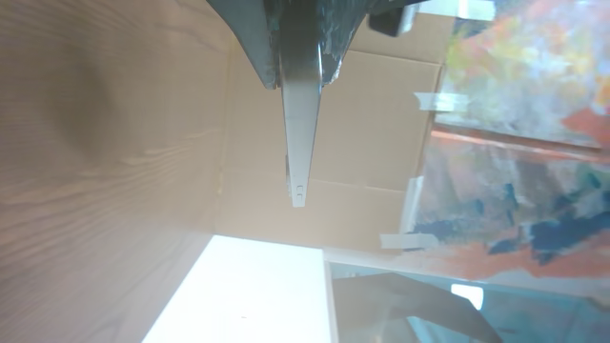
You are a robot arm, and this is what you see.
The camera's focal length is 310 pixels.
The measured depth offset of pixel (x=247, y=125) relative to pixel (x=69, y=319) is 54.3 cm.
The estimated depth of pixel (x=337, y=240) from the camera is 92.8 cm.
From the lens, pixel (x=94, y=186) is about 34.0 cm away.
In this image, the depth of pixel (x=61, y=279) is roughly 31.4 cm.
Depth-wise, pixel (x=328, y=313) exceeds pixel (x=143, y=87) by 30.5 cm.
